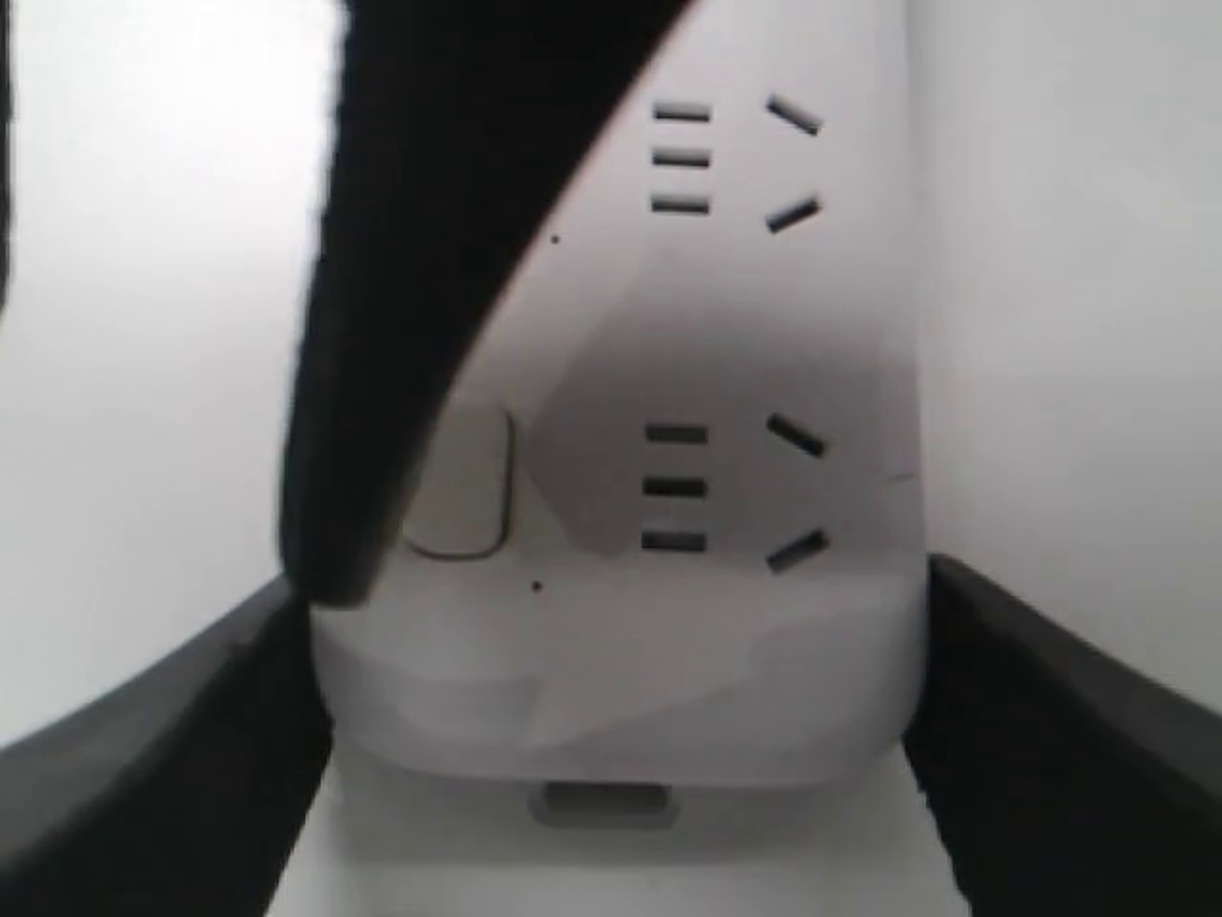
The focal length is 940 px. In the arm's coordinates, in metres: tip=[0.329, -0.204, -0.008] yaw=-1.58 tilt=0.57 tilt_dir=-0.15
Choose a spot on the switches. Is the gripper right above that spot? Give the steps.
Switches: pixel (461, 486)
Where the gripper would land: (620, 666)
Offset right in the picture ≈ -0.020 m
Offset up in the picture ≈ 0.020 m
Picture right, in the arm's axes = (cos(yaw), sin(yaw)) = (cos(-1.58), sin(-1.58)) = (-0.009, -1.000)
Picture up, in the arm's axes = (-sin(yaw), cos(yaw)) = (1.000, -0.009)
Move = offset right × picture right + offset up × picture up = -0.020 × (-0.009, -1.000) + 0.020 × (1.000, -0.009) = (0.020, 0.020) m
Goal = tip + move = (0.329, -0.204) + (0.020, 0.020) = (0.349, -0.184) m
Distance to move = √(0.020² + 0.020²) = 0.028 m
Lined up (within 0.02 m)? 0.028 ≥ 0.02, so no
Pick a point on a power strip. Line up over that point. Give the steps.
Power strip: pixel (764, 383)
Where the gripper would land: (620, 666)
Offset right in the picture ≈ 0.015 m
Offset up in the picture ≈ 0.032 m
Picture right, in the arm's axes = (cos(yaw), sin(yaw)) = (cos(-1.58), sin(-1.58)) = (-0.009, -1.000)
Picture up, in the arm's axes = (-sin(yaw), cos(yaw)) = (1.000, -0.009)
Move = offset right × picture right + offset up × picture up = 0.015 × (-0.009, -1.000) + 0.032 × (1.000, -0.009) = (0.032, -0.015) m
Goal = tip + move = (0.329, -0.204) + (0.032, -0.015) = (0.361, -0.219) m
Distance to move = √(0.032² + (-0.015)²) = 0.035 m
Already lined up (within 0.02 m)? 0.035 ≥ 0.02, so no
